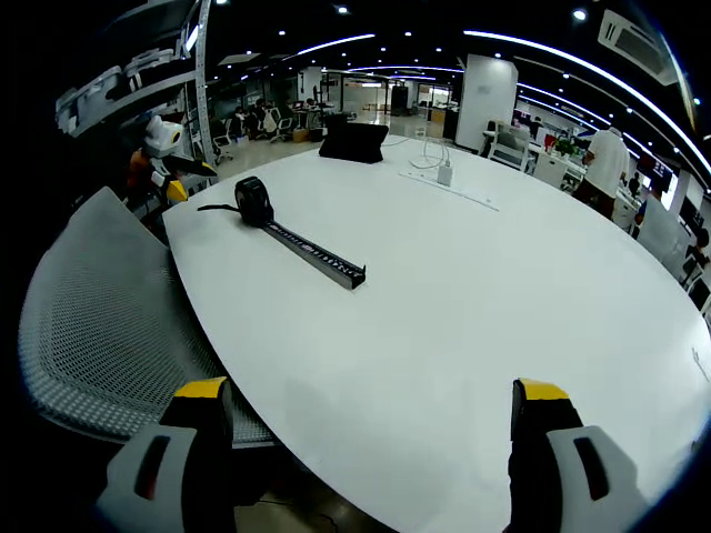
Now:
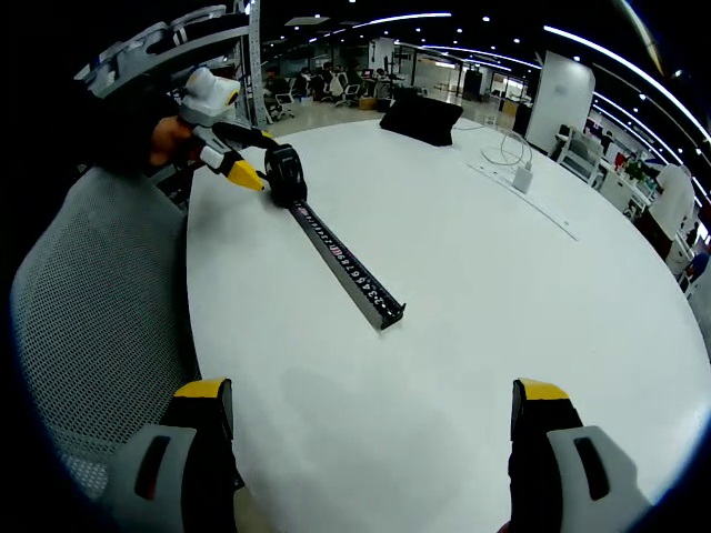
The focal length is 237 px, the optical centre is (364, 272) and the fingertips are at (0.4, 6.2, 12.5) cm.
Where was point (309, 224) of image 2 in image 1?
[281, 235]
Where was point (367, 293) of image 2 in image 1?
[337, 268]
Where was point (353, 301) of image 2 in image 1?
[327, 277]
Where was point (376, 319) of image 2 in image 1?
[346, 283]
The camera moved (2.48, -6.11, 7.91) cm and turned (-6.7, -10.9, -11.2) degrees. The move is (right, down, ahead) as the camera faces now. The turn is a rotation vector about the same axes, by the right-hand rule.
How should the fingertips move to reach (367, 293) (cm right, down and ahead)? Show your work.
Match in image 1: (337, 268)
Lens distortion: small
Without the rotation = (337, 268) rotated by (6.7, 10.9, 11.2) degrees = (386, 239)
Parallax in y = 239 - 293 = -54 px
Pixels from centre = 239 - 272 = -33 px
Depth = (focal length * move down - pixels from centre * move ahead) / parallax = (237 * (-6.11) - (-33) * 7.91) / (-54) = (-1448.07 - (-261.03)) / (-54) = -1187.04 / (-54) = 22.0 cm
Right of the camera = (x - centre x) * depth / focal length = (367 - 364) * 22.0 / 237 = 0.3 cm
Down from the camera = (y - centre y) * depth / focal length = (293 - 272) * 22.0 / 237 = 1.9 cm
From the fingertips = (right, down, depth) - fingertips = (0.3, 1.9, 22.0) - (0.4, 6.2, 12.5) = (-0.1, -4.3, 9.5) cm
Would the fingertips close on that exact spot? no
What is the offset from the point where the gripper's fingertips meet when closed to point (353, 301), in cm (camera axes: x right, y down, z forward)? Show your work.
Match in image 1: (327, 277)
Lens distortion: small
Without the rotation = (327, 277) rotated by (6.7, 10.9, 11.2) degrees = (375, 247)
Parallax in y = 247 - 301 = -54 px
Pixels from centre = 247 - 272 = -25 px
Depth = (focal length * move down - pixels from centre * move ahead) / parallax = (237 * (-6.11) - (-25) * 7.91) / (-54) = (-1448.07 - (-197.75)) / (-54) = -1250.32 / (-54) = 23.2 cm
Right of the camera = (x - centre x) * depth / focal length = (353 - 364) * 23.2 / 237 = -1.1 cm
Down from the camera = (y - centre y) * depth / focal length = (301 - 272) * 23.2 / 237 = 2.8 cm
From the fingertips = (right, down, depth) - fingertips = (-1.1, 2.8, 23.2) - (0.4, 6.2, 12.5) = (-1.5, -3.4, 10.7) cm
Would the fingertips close on that exact spot? no
